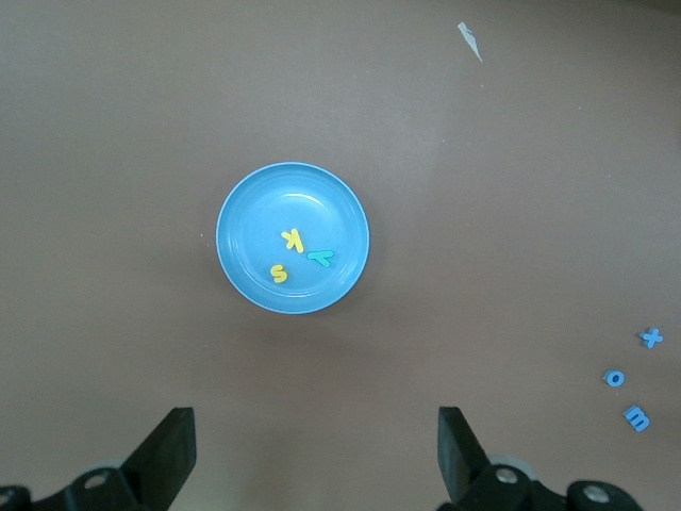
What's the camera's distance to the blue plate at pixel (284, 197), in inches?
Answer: 21.5 inches.
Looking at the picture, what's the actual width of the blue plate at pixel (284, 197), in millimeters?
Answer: 198 millimeters.
